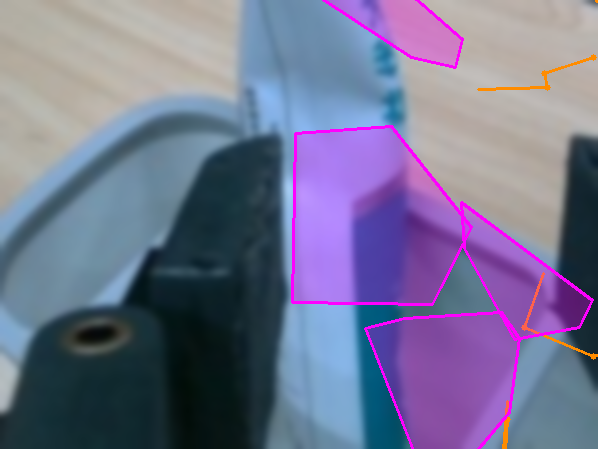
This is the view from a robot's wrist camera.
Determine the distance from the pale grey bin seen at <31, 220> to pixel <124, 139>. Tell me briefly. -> Best guess: 29 mm.
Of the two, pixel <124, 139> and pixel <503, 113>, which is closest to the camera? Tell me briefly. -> That's pixel <124, 139>.
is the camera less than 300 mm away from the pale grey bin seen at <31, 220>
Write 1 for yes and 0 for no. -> 1
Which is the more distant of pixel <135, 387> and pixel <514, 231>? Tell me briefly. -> Pixel <514, 231>, it's more distant.
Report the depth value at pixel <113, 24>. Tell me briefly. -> 403 mm.
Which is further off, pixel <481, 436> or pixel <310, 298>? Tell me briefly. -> Farther: pixel <310, 298>
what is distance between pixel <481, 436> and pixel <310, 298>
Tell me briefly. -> Roughly 49 mm.
